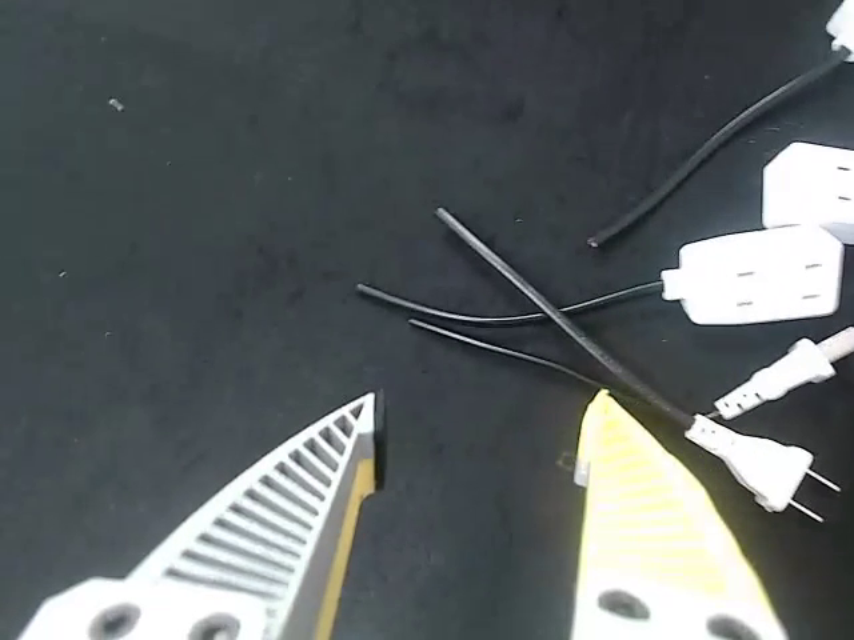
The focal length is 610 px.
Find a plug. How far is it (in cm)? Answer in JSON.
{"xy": [769, 467], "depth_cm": 21.3}
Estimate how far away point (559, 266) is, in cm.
25.3
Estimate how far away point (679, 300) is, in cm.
24.2
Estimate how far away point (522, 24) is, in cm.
27.8
